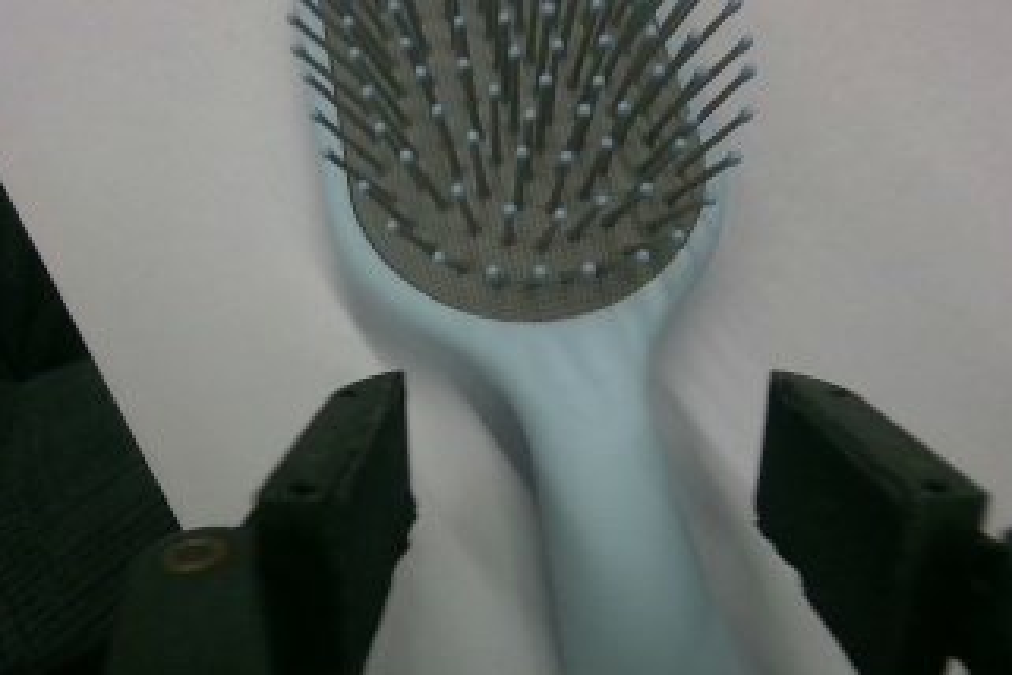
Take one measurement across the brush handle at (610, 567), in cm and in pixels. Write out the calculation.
True size ≈ 2.7 cm
Opposite edges: (553, 582), (690, 548)
Size in pixels = √((690 - 553)² + (582 - 548)²) = 141 px
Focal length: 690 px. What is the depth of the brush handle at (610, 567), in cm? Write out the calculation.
Distance = focal length · true size / size in pixels = 690 · 2.7 / 141 = 13.2 cm
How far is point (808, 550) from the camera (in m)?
0.088
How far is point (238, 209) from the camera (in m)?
0.153
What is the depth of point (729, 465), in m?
0.152
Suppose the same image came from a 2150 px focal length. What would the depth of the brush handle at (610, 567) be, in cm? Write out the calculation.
Distance = focal length · true size / size in pixels = 2150 · 2.7 / 141 = 41.2 cm
